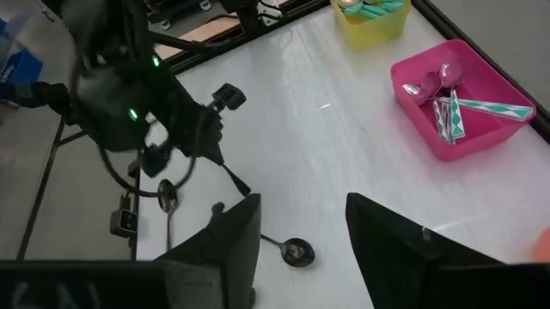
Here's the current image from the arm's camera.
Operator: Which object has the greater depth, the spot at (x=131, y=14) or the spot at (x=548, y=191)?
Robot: The spot at (x=548, y=191).
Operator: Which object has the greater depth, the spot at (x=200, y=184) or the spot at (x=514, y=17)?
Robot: The spot at (x=514, y=17).
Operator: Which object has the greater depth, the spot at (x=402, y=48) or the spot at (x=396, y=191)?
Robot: The spot at (x=402, y=48).
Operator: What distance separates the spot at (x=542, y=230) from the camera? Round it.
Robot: 0.36 m.
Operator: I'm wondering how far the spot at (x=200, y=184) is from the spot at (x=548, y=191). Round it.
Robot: 0.56 m.
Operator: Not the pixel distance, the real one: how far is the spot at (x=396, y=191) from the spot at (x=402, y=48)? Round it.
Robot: 0.32 m.
